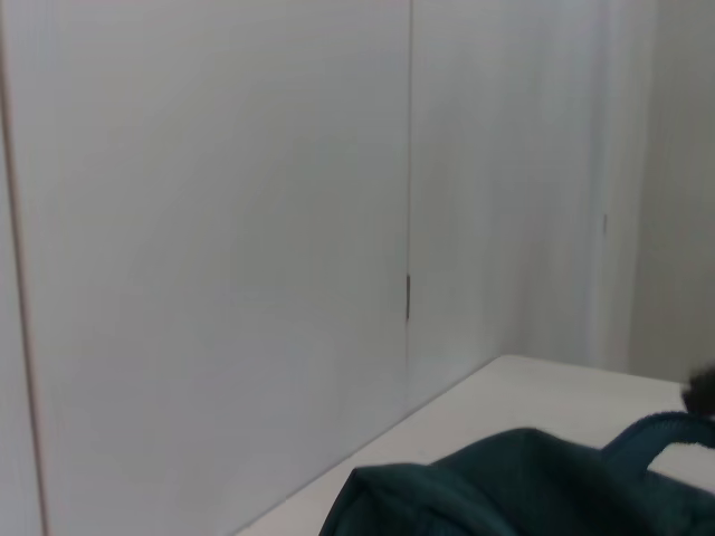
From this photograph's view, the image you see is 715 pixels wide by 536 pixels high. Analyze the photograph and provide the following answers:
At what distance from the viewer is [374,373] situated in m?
0.613

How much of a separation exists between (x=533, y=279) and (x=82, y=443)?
71.9cm

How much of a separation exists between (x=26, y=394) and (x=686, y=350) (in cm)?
154.1

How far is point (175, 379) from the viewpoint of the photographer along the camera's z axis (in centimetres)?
40.8

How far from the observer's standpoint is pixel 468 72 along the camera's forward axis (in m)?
0.694

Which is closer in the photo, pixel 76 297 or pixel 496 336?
pixel 76 297

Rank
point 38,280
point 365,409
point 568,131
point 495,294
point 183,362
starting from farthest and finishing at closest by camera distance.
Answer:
point 568,131, point 495,294, point 365,409, point 183,362, point 38,280

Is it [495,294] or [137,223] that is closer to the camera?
[137,223]

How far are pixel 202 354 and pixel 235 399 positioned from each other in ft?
0.158

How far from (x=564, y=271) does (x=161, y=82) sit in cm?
83.9

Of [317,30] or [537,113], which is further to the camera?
[537,113]

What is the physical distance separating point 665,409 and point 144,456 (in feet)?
1.868

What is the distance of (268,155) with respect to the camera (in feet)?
1.485

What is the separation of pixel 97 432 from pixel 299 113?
0.246 metres

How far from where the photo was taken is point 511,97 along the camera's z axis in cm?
79.9

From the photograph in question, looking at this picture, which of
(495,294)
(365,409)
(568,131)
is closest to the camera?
(365,409)

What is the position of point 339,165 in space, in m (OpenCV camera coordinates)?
(-0.009, -0.081, 0.523)

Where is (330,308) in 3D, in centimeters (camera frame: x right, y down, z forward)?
(-1.6, 3.0, 53.7)

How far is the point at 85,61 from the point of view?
332mm

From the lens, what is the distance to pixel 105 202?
35.1cm

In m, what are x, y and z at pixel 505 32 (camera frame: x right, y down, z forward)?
(0.172, -0.265, 0.760)

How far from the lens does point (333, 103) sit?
0.506 m

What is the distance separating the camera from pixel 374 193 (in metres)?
0.572
